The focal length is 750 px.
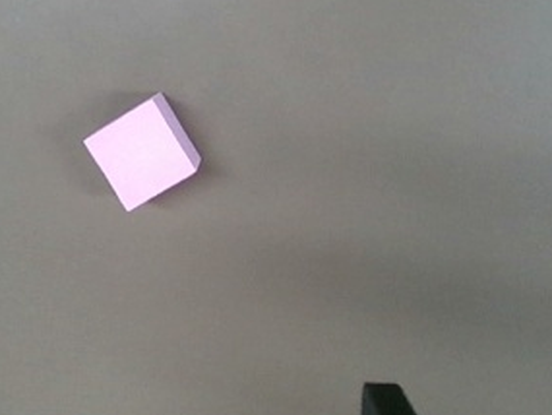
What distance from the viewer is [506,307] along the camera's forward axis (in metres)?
0.635

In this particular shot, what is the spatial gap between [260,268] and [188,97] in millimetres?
150

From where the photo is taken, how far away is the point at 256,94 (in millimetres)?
587

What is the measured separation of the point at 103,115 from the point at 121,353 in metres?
0.201

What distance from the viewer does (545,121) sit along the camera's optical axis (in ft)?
1.973

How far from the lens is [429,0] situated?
0.577 metres

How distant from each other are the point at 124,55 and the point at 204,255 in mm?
173

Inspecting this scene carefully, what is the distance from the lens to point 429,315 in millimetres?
633

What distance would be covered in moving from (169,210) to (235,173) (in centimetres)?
6.1

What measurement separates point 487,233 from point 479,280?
3.8cm

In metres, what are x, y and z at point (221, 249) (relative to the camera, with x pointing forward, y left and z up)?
(0.615, 0.045, -0.033)

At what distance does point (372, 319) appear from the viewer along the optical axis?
0.633 metres

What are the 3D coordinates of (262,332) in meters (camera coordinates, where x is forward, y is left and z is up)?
(0.632, 0.013, -0.102)

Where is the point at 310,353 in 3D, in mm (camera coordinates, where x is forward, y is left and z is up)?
(638, -27, -119)

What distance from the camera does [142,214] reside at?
605 mm

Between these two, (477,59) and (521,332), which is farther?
(521,332)

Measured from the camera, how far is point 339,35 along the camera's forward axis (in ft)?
1.900

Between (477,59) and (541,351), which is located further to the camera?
(541,351)

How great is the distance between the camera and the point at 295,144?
1.959ft

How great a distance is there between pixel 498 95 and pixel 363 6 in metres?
0.125

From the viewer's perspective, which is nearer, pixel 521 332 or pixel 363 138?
pixel 363 138
